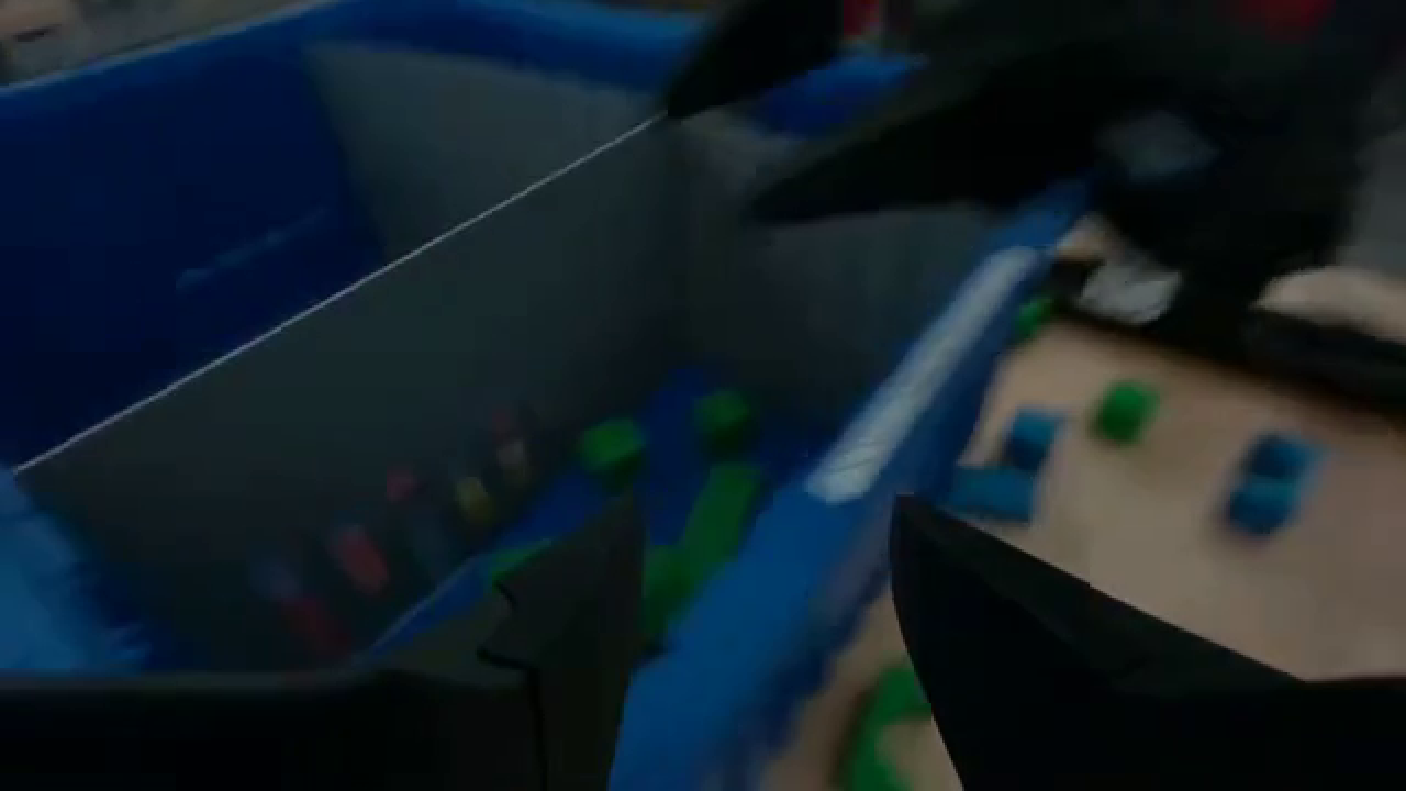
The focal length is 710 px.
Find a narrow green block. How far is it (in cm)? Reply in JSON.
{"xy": [726, 420], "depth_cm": 40.4}
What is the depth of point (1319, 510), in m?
0.42
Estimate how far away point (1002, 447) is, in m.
0.45
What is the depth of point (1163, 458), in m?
0.46
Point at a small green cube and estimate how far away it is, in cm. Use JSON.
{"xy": [1125, 414], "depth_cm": 45.5}
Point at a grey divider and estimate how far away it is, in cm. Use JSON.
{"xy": [462, 128], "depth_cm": 41.9}
